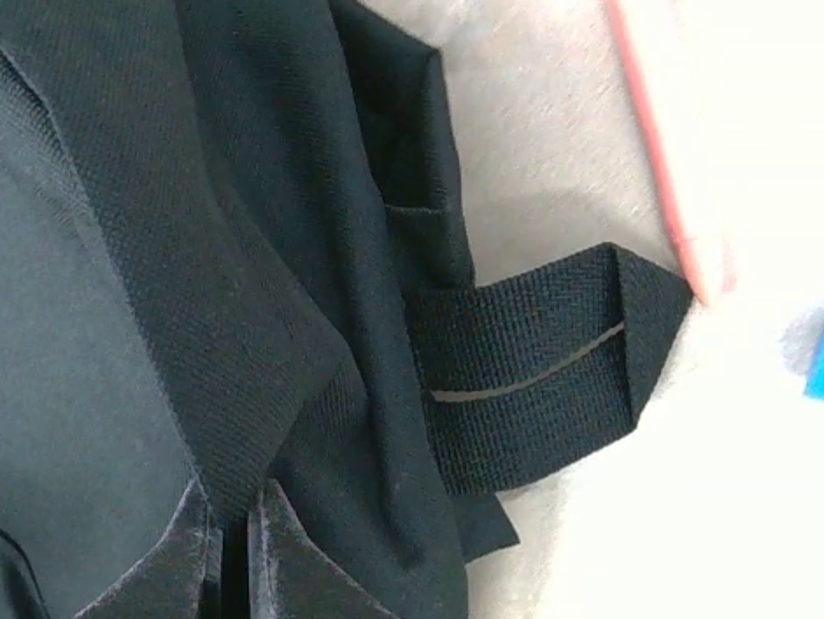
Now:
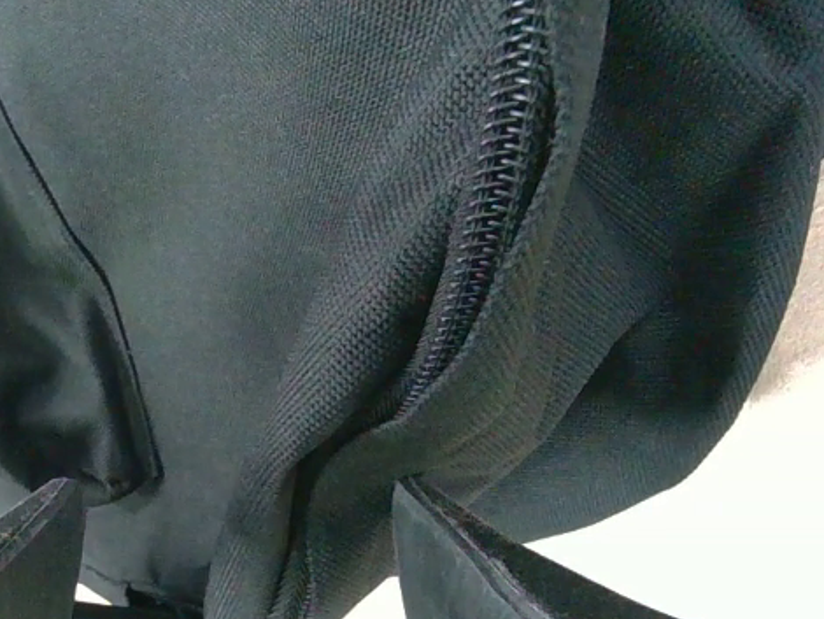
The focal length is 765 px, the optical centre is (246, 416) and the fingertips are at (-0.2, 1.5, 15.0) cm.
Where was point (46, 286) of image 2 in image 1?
out of view
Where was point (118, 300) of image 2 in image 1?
[32, 565]
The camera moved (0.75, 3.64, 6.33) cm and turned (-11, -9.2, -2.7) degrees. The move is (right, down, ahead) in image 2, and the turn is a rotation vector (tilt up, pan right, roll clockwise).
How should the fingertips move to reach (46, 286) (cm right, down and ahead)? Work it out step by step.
Same point in image 1: out of view, so can't triangulate
Depth by eye ≈ 24.1 cm
Right of the camera = (x − centre x) × depth ÷ focal length = (46 − 246) × 24.1 ÷ 765 = -6.3 cm
Down from the camera = (y − centre y) × depth ÷ focal length = (286 − 416) × 24.1 ÷ 765 = -4.1 cm
Offset = (right, down, depth) − fingertips = (-6.3, -4.1, 24.1) − (-0.2, 1.5, 15.0) = (-6.1, -5.6, 9.1) cm
Between the fingers? no
